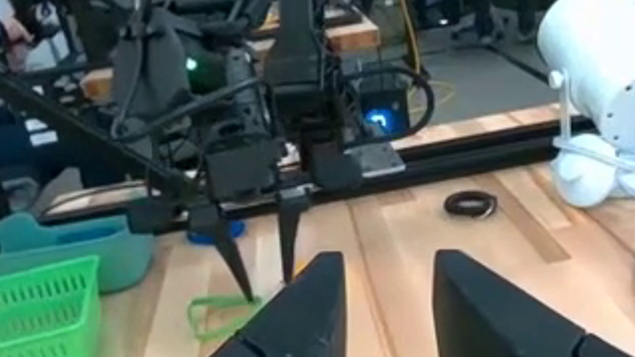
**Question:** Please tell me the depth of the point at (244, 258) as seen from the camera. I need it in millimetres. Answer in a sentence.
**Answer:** The depth of the point at (244, 258) is 628 millimetres.

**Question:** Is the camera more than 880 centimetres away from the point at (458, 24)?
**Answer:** No

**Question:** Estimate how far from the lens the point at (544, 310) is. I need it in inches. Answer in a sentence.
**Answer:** Seen from the camera, the point at (544, 310) lies at a depth of 3.2 inches.

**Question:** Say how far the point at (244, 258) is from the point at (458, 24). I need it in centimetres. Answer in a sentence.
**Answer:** Taking depth into account, the point at (244, 258) and the point at (458, 24) are 384.7 centimetres apart.

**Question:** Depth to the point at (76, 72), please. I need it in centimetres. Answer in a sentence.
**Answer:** The point at (76, 72) is at a depth of 171.9 centimetres.

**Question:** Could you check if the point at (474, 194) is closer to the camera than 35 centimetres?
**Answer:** No

